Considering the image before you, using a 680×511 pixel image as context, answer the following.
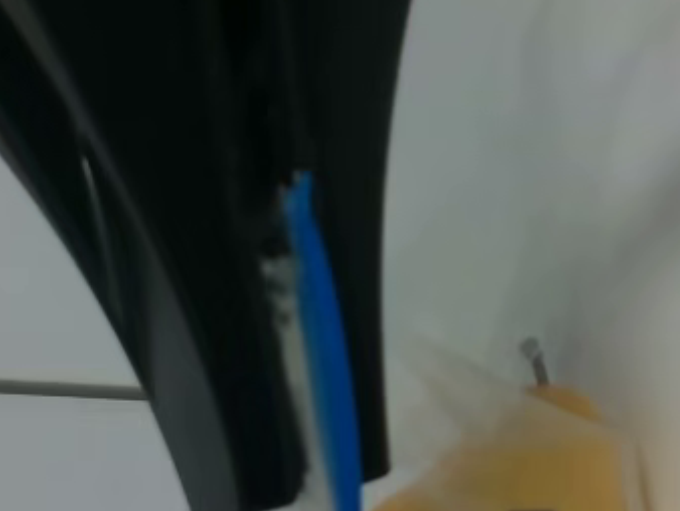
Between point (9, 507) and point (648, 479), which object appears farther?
point (9, 507)

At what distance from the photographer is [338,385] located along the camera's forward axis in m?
0.129

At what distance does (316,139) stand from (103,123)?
22 millimetres

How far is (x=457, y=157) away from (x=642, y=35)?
0.107 meters

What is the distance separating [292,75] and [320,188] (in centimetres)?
1.2

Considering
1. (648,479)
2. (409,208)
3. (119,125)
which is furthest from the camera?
(409,208)

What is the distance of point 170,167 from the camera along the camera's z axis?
0.122 m

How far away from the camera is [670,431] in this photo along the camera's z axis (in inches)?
11.18

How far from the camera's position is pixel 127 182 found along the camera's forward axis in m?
0.121

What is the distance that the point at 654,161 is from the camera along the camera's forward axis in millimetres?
299

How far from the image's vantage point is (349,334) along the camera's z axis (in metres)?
0.132

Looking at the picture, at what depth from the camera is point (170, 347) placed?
135 millimetres

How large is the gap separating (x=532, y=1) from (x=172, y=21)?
0.264 meters

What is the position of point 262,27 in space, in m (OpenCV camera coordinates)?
(-0.008, -0.023, 0.124)

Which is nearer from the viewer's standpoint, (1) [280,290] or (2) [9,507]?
(1) [280,290]

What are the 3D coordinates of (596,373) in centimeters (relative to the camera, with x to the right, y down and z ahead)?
(6.7, 3.1, 31.7)

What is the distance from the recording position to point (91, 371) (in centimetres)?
57.1

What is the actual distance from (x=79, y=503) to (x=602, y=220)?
330 mm

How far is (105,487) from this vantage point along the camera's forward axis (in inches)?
22.17

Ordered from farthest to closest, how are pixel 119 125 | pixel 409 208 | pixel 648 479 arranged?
pixel 409 208, pixel 648 479, pixel 119 125

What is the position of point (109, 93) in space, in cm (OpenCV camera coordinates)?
(-2.2, -1.5, 11.8)

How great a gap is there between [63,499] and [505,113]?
0.982 ft
